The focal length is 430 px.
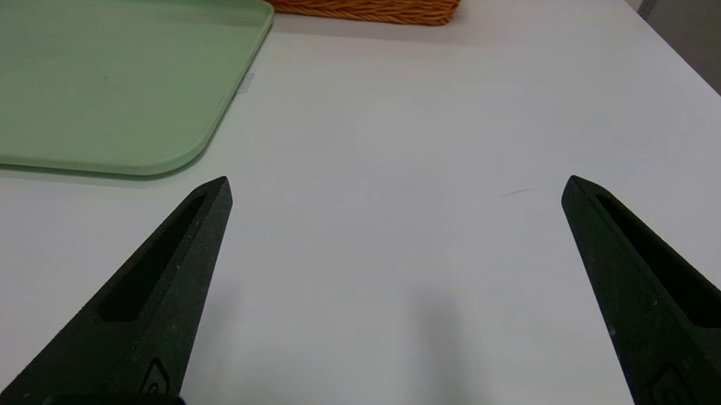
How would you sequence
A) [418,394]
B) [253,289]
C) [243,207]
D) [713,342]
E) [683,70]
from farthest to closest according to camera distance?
1. [683,70]
2. [243,207]
3. [253,289]
4. [418,394]
5. [713,342]

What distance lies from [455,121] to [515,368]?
18.7 cm

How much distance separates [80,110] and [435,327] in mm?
279

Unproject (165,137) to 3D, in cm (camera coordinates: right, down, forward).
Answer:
(-12.8, -4.3, 28.2)

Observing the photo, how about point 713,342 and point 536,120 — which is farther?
point 536,120

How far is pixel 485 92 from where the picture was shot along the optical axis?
0.352 m

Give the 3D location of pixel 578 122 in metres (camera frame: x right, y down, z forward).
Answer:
(0.165, -0.061, 0.326)

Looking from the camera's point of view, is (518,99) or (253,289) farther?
(518,99)

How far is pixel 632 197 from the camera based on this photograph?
26.7cm

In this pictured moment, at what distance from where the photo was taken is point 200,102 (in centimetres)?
31.4

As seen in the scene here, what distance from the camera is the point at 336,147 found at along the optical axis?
287 millimetres

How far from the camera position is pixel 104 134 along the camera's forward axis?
0.282 meters

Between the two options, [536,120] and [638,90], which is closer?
[536,120]

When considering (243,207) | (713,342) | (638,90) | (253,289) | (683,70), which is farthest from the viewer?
(683,70)

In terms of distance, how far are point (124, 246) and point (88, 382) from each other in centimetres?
17.9

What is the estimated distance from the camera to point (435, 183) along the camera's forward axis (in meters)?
0.266

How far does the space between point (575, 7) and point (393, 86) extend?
305 mm

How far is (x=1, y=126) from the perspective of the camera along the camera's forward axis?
281mm

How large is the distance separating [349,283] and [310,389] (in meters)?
0.054

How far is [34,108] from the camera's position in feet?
0.973

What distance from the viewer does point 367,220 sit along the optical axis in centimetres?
24.1

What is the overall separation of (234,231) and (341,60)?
20.8cm

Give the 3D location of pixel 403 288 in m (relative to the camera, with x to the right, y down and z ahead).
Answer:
(0.021, 0.042, 0.209)
